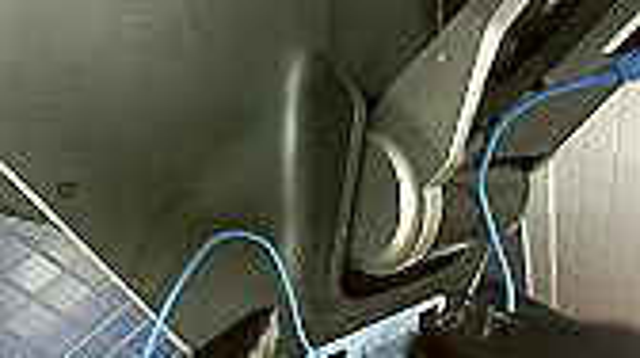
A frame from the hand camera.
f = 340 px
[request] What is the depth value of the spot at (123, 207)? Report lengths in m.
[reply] I'd estimate 0.204 metres.
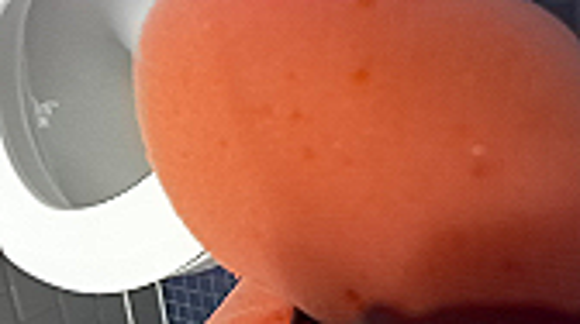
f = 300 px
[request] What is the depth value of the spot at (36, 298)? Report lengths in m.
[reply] I'd estimate 0.640 metres.
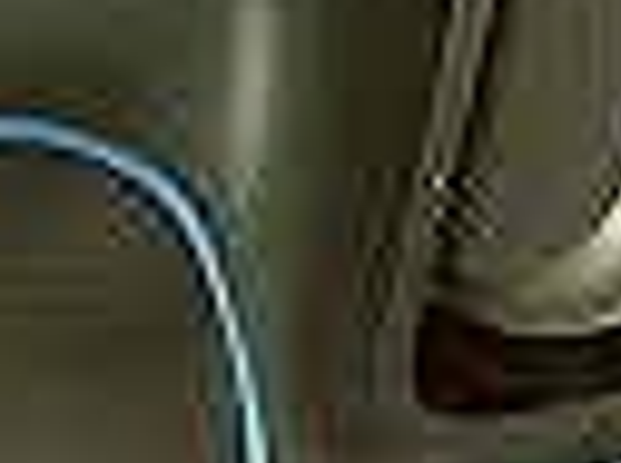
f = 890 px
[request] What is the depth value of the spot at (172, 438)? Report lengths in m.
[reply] I'd estimate 0.219 metres.
